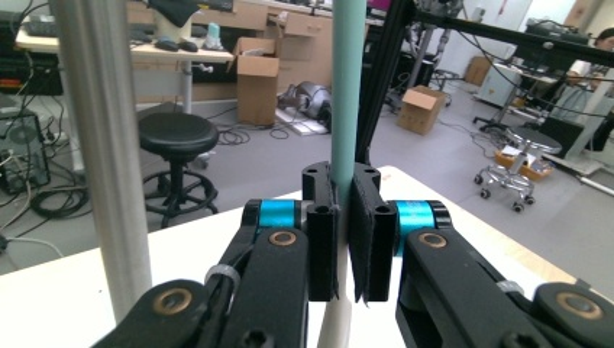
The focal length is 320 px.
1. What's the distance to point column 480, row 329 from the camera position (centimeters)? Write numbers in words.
five centimetres
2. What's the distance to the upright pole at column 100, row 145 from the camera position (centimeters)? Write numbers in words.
eleven centimetres
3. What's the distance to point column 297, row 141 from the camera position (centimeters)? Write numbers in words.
two hundred thirty-four centimetres
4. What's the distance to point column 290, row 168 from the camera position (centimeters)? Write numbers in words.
one hundred ninety-seven centimetres
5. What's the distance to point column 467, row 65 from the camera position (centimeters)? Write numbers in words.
five hundred eleven centimetres
